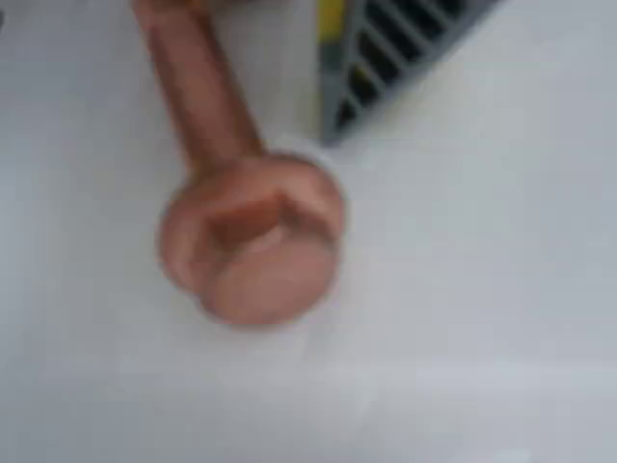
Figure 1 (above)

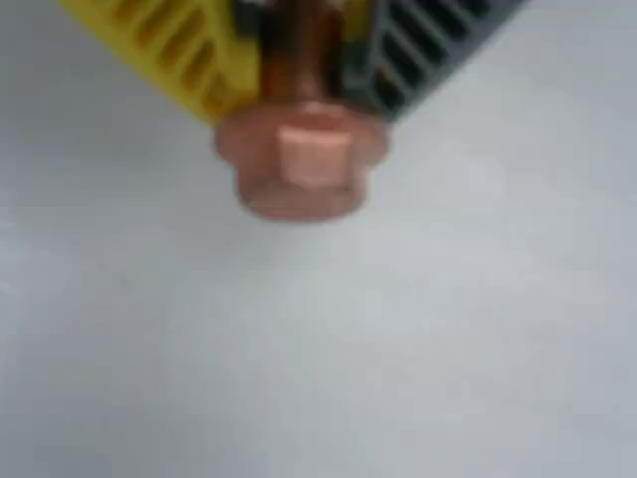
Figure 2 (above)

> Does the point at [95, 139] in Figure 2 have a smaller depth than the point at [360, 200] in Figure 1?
no
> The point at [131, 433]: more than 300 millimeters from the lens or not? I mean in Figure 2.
no
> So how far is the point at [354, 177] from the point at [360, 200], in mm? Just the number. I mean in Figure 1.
6
